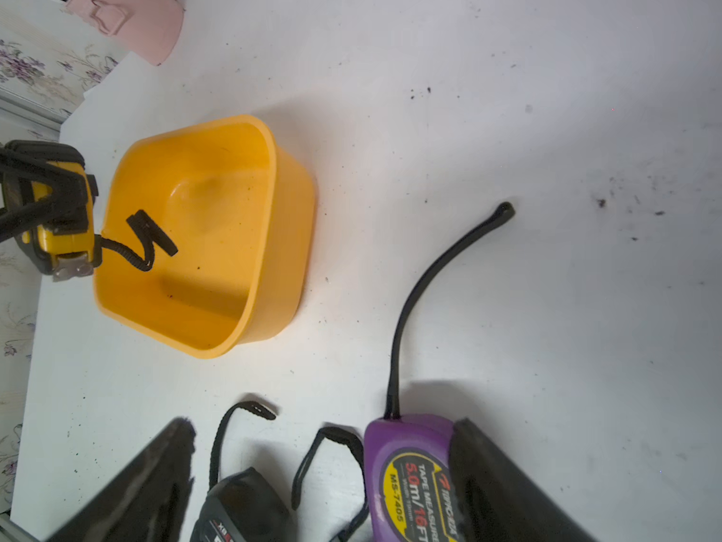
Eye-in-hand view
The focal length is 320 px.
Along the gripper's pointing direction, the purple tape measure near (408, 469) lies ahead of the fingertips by 3.8 cm.
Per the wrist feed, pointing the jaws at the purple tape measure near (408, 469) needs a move down.
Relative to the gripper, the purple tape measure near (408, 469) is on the right.
